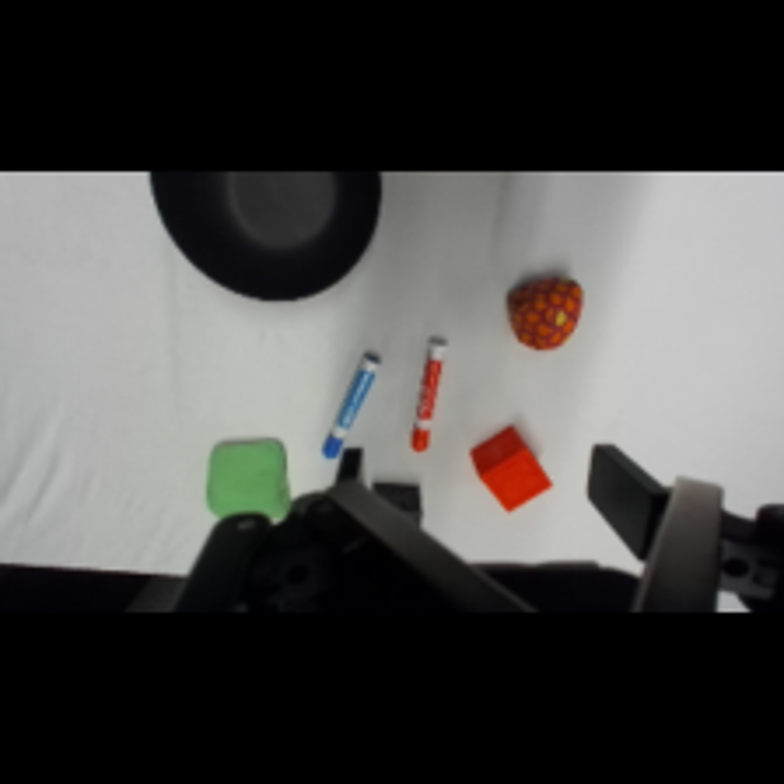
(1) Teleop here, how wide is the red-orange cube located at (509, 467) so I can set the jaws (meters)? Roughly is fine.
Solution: 0.06 m
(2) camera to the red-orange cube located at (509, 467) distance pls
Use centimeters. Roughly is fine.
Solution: 43 cm
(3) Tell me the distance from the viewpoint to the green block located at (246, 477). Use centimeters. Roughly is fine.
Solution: 45 cm
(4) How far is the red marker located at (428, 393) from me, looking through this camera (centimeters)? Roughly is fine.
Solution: 43 cm
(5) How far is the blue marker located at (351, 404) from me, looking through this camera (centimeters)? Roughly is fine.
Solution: 44 cm
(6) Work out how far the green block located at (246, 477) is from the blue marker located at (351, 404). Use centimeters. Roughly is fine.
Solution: 14 cm
